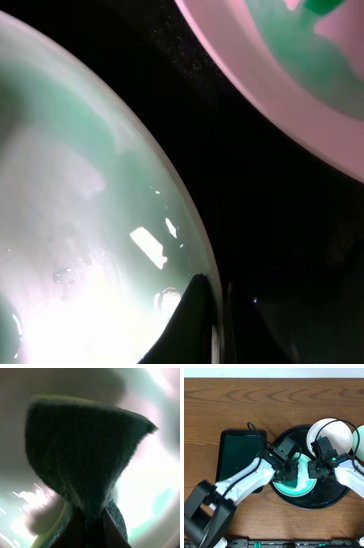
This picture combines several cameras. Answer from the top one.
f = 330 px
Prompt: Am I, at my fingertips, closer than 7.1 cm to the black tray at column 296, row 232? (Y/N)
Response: Y.

